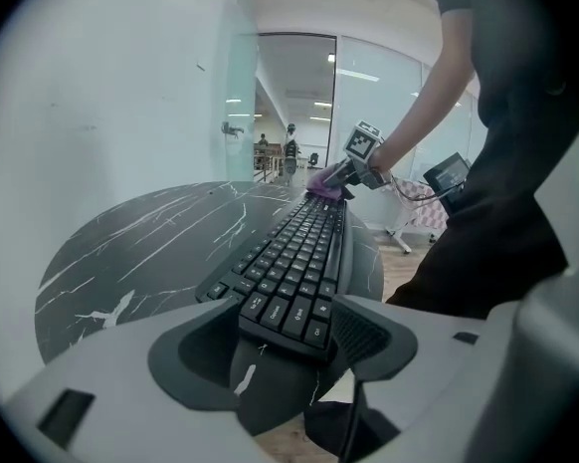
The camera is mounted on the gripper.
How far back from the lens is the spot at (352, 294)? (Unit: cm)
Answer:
Depth: 15.8 cm.
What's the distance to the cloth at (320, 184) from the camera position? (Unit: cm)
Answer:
The camera is 42.6 cm from the cloth at (320, 184).
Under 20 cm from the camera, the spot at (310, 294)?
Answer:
Yep
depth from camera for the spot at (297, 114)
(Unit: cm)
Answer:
Around 284.2 cm.
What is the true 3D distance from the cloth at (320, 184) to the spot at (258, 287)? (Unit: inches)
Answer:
Best guess: 14.4 in.
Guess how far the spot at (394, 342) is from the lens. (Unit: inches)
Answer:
Depth: 1.6 in.
